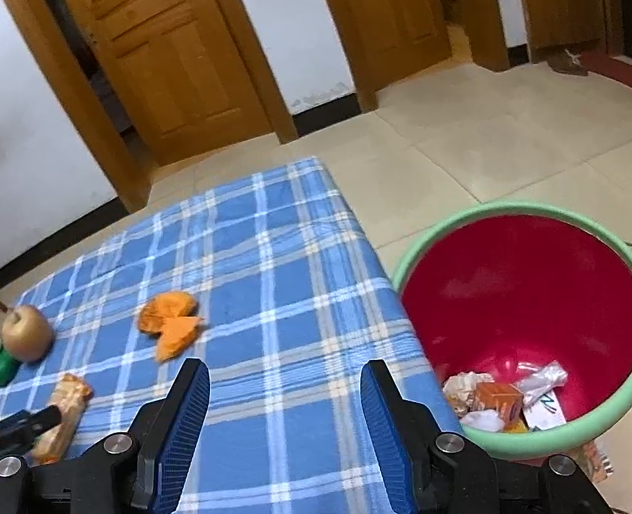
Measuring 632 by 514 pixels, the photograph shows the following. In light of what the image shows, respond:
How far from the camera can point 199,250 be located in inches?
16.75

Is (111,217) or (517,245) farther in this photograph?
(111,217)

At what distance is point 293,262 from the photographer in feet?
1.210

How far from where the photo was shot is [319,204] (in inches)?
16.75

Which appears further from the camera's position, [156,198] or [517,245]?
[156,198]

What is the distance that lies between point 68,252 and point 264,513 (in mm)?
2168

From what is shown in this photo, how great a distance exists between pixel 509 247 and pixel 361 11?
76.85 inches

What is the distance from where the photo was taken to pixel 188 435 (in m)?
0.090

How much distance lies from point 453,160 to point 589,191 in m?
0.534

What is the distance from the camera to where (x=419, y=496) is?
0.065 meters

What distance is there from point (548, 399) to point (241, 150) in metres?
1.908

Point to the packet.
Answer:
(70, 397)

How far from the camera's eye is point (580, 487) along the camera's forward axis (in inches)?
2.27

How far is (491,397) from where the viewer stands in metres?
0.389

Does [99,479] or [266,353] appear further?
[266,353]

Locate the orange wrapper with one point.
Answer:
(170, 319)

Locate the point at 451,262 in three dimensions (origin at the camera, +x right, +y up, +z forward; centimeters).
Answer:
(13.8, -0.5, 38.1)

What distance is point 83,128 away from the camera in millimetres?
1579

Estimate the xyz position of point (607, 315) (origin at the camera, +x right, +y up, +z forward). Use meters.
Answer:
(0.291, -0.055, 0.303)
